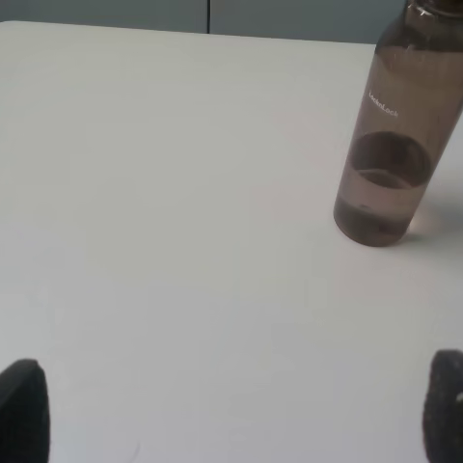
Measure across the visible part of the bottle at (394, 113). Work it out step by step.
Real span ~ 6.0 cm
Opposite edges: (360, 104), (452, 130)
Span in pixels = sqrt((452 - 360)**2 + (130 - 104)**2) = 96 px
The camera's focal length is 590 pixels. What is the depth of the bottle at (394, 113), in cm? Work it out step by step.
Distance from the camera = focal length * real span / span in pixels = 590 * 6.0 / 96 = 36.9 cm
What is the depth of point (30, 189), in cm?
48.0
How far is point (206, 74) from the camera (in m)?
0.59
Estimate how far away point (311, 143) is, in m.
0.54
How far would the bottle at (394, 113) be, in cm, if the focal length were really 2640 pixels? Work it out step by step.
Distance from the camera = focal length * real span / span in pixels = 2640 * 6.0 / 96 = 165.0 cm
